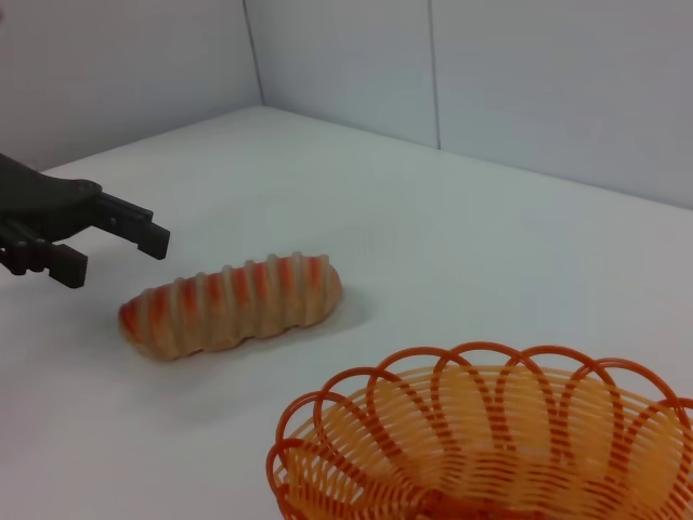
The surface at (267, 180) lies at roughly 717 mm from the camera.
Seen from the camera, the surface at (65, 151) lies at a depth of 888 mm.
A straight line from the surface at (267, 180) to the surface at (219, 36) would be 349 mm long.
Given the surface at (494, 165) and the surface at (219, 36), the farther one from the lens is the surface at (219, 36).
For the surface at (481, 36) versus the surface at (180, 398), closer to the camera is the surface at (180, 398).
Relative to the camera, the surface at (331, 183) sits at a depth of 682 mm.
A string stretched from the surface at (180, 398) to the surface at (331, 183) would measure 337 mm.
